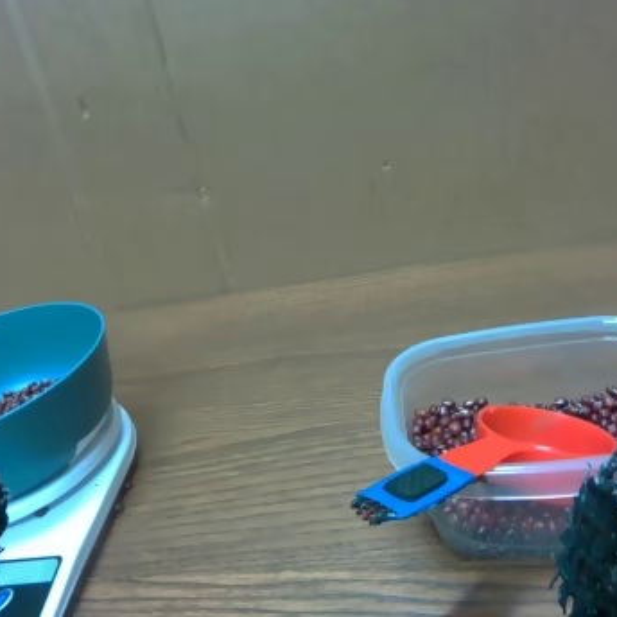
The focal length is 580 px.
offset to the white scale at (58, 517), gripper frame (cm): left by 14.1, then down by 19.7, then forward by 18.7
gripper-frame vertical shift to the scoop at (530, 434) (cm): down by 10.9
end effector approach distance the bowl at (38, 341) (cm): 31.6
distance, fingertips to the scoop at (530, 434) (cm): 22.3
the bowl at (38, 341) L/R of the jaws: left
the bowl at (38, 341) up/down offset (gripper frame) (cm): down by 14.9
